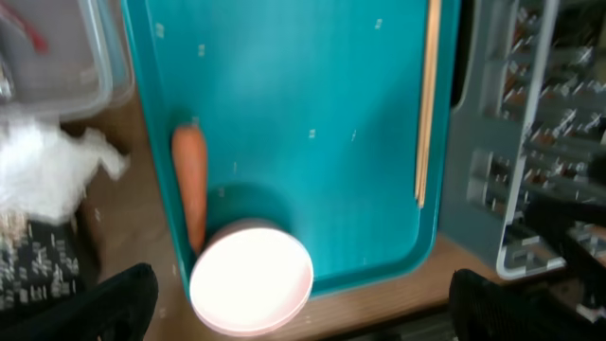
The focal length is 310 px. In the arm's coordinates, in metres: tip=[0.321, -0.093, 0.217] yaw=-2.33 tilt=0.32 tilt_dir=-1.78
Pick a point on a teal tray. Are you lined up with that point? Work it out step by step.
Teal tray: at (291, 74)
Going straight down, the gripper lands at: (241, 141)
Error right in the picture ≈ 0.048 m
Error up in the picture ≈ 0.064 m
Picture right, in the arm's axes = (cos(yaw), sin(yaw)) = (cos(-2.33), sin(-2.33)) = (-0.688, -0.725)
Picture up, in the arm's axes = (-sin(yaw), cos(yaw)) = (0.725, -0.688)
Move = error right × picture right + error up × picture up = 0.048 × (-0.688, -0.725) + 0.064 × (0.725, -0.688) = (0.013, -0.079) m
Goal = tip + move = (0.321, -0.093) + (0.013, -0.079) = (0.334, -0.172) m
Distance to move = √(0.013² + (-0.079)²) = 0.080 m
Lined up (within 0.02 m)? 0.080 ≥ 0.02, so no
